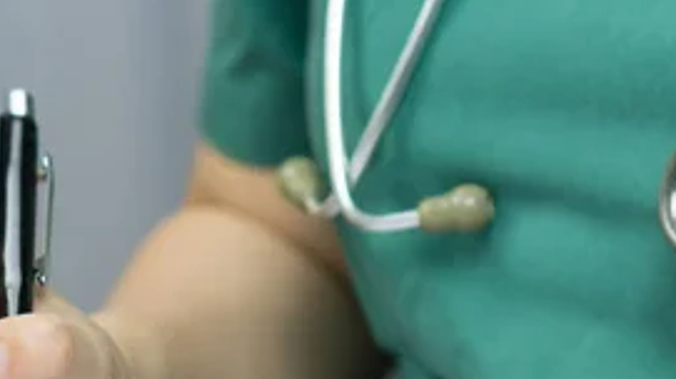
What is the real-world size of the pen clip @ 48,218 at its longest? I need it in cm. about 4.3 centimeters
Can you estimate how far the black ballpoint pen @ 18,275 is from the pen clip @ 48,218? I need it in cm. about 3.9 centimeters
